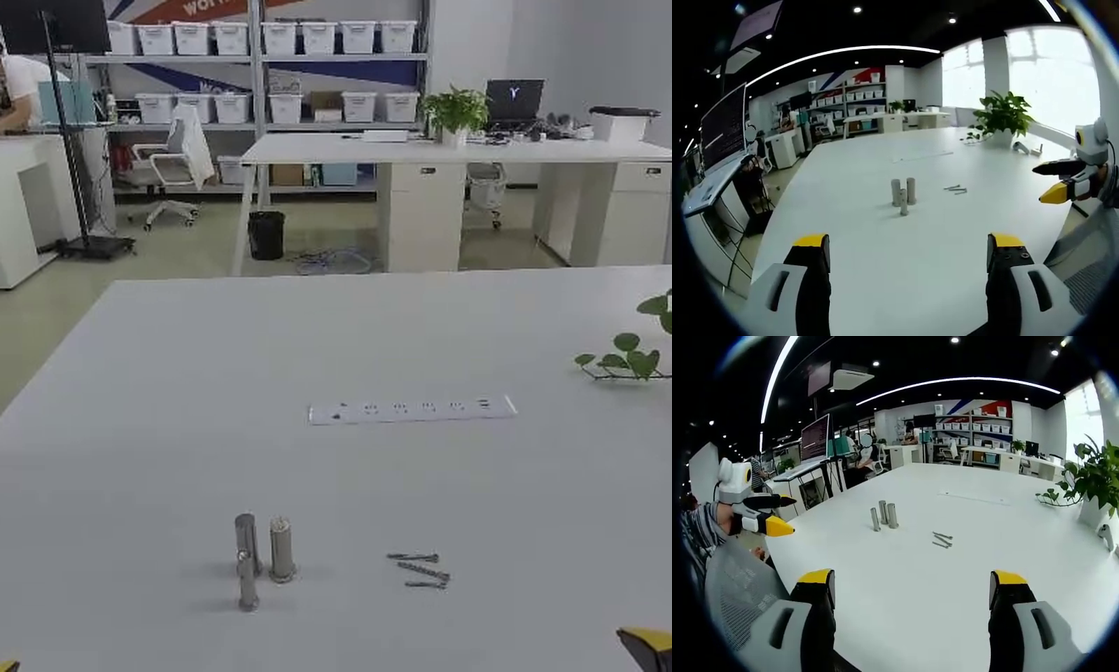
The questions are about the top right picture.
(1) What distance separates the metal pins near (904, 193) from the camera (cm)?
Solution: ~30.1 centimetres.
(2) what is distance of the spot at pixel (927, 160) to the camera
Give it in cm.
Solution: ~59.7 centimetres.
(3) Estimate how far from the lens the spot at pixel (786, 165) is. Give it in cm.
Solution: ~248.5 centimetres.
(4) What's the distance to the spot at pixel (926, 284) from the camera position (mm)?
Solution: ~173 millimetres.
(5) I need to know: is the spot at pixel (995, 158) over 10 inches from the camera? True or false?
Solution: True.
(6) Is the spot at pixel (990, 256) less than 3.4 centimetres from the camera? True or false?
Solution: False.
